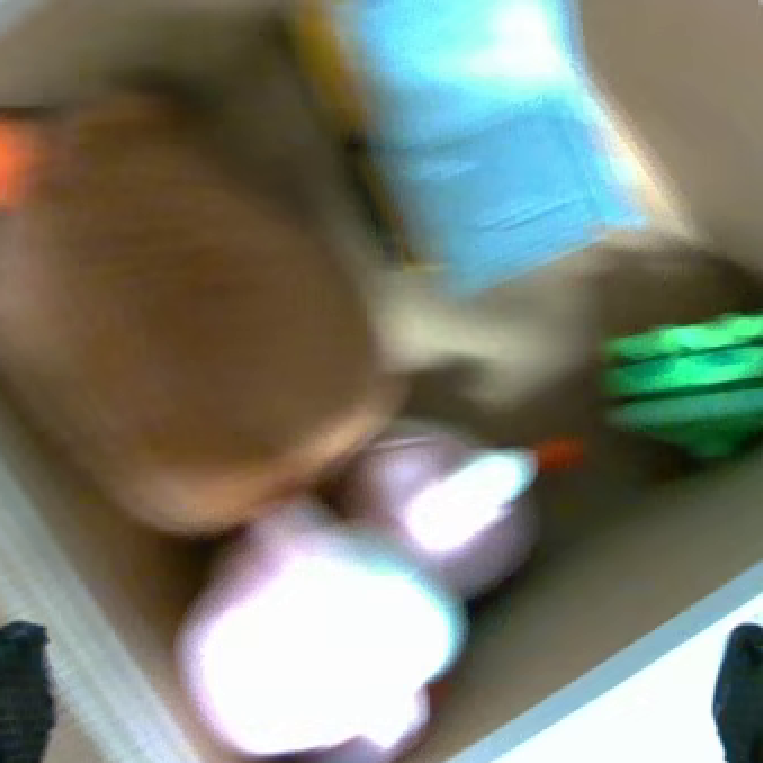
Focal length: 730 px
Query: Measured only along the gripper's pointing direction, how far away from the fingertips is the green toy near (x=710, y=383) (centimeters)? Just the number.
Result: 12.0
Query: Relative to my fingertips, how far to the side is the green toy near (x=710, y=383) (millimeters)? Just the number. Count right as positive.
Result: 98
